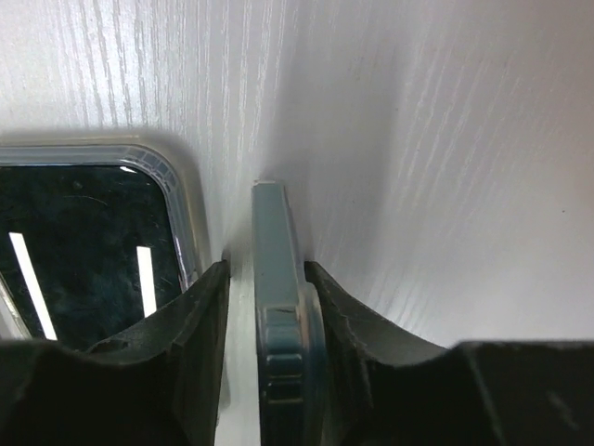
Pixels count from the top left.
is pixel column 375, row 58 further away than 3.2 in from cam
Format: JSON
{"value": true}
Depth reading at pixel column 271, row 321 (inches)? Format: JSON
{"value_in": 3.5}
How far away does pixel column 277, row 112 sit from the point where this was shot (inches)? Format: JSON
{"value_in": 4.6}
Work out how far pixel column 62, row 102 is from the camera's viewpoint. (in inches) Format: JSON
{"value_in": 4.5}
